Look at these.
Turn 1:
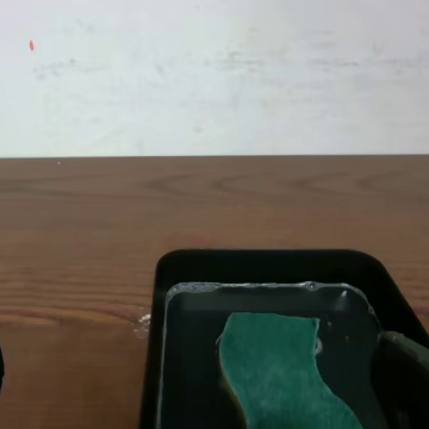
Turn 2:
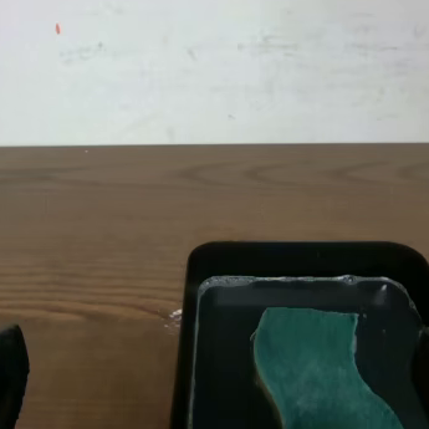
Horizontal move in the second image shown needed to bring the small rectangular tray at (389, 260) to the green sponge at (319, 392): left.
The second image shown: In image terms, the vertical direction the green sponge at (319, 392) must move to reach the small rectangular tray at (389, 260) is up.
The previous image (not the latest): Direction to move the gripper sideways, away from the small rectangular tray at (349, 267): left.
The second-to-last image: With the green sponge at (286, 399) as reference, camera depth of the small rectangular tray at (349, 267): farther.
